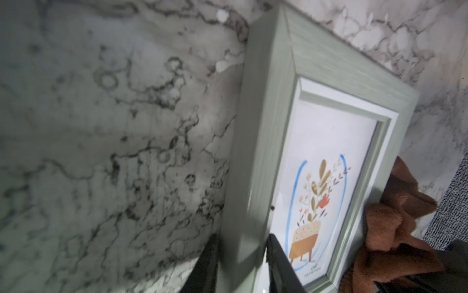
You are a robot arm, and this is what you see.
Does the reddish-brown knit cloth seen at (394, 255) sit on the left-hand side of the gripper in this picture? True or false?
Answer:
false
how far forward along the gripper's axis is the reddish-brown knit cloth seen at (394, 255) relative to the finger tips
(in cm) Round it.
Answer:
4 cm
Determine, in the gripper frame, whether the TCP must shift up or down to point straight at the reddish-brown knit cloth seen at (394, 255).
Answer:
down
